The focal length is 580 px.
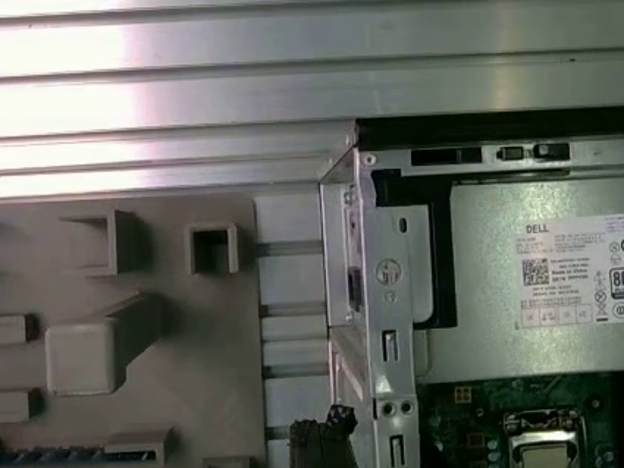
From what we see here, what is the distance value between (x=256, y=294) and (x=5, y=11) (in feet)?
0.82

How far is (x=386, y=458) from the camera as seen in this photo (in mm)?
211

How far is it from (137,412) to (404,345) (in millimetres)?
224

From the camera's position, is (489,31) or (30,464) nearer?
(30,464)

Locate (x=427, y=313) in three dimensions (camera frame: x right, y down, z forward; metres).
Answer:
(0.042, 0.029, 0.216)

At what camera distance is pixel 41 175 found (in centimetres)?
37.0

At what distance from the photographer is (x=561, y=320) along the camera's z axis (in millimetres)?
231

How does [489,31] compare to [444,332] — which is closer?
[444,332]

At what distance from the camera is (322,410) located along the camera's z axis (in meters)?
0.38

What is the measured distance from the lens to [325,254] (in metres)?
0.38

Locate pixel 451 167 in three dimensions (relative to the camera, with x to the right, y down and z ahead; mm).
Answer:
(52, -25, 218)

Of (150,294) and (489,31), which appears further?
(489,31)

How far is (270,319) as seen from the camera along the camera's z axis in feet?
1.25

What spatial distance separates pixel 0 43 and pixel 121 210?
0.14 meters

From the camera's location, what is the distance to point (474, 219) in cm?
22.8

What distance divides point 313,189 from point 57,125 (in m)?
0.17

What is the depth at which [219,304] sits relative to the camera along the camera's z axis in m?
0.37
